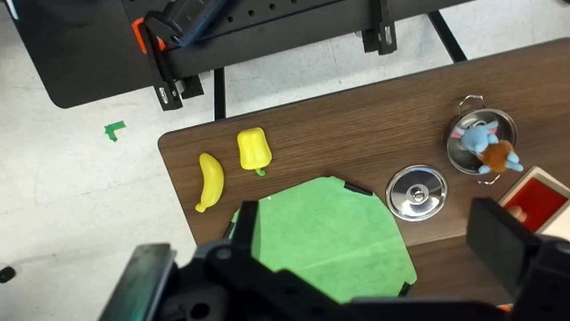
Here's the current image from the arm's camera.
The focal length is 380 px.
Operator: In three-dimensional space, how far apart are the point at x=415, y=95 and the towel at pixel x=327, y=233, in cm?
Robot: The actual distance between the point at x=415, y=95 and the towel at pixel x=327, y=233 is close to 25.3 centimeters.
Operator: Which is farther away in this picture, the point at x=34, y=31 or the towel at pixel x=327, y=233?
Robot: Between the point at x=34, y=31 and the towel at pixel x=327, y=233, the greater distance from the camera belongs to the towel at pixel x=327, y=233.
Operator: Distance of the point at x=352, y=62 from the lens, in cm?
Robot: The distance between the lens and the point at x=352, y=62 is 120.9 centimeters.
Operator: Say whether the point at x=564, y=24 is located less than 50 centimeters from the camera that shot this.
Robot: no
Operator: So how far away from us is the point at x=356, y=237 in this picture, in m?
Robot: The point at x=356, y=237 sits 0.617 meters from the camera.
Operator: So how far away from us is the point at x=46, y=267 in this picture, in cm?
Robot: The depth of the point at x=46, y=267 is 154.0 centimeters.
